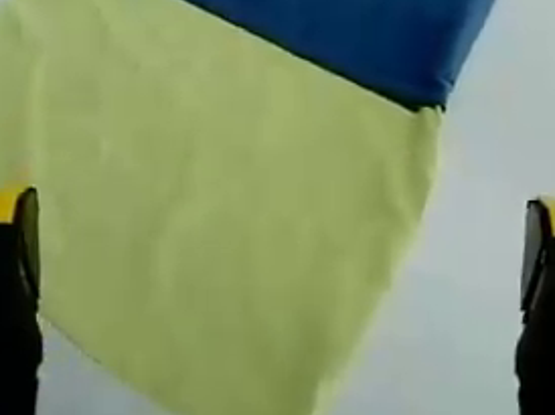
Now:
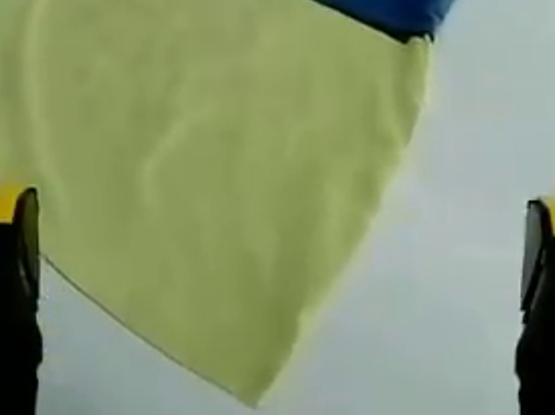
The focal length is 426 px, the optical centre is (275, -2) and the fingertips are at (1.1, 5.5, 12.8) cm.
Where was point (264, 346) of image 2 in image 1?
[284, 411]
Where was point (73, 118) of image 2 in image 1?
[80, 195]
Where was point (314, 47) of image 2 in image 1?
[323, 119]
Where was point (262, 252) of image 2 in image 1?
[277, 329]
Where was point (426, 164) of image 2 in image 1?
[436, 232]
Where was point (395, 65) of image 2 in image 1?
[406, 137]
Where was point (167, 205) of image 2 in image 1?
[180, 285]
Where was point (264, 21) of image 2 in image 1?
[271, 90]
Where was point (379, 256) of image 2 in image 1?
[393, 323]
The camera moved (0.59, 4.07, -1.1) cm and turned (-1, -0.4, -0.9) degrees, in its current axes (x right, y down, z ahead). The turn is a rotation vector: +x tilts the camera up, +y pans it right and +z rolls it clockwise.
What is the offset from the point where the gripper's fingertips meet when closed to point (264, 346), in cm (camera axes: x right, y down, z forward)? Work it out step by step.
Same point in image 1: (284, 411)
Lens distortion: too large to triangulate
Depth by eye ≈ 14.8 cm
Right of the camera ≈ -0.5 cm
Down from the camera ≈ 16.0 cm
Offset = (right, down, depth) - fingertips = (-0.5, 16.0, 14.8) - (1.1, 5.5, 12.8) = (-1.6, 10.5, 2.0) cm
Between the fingers? no
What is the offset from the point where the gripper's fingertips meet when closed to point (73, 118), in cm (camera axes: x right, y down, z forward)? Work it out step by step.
Same point in image 1: (80, 195)
Lens distortion: too large to triangulate
Depth by eye ≈ 22.7 cm
Right of the camera ≈ -12.0 cm
Down from the camera ≈ 7.1 cm
Offset = (right, down, depth) - fingertips = (-12.0, 7.1, 22.7) - (1.1, 5.5, 12.8) = (-13.1, 1.6, 9.9) cm
Between the fingers? no
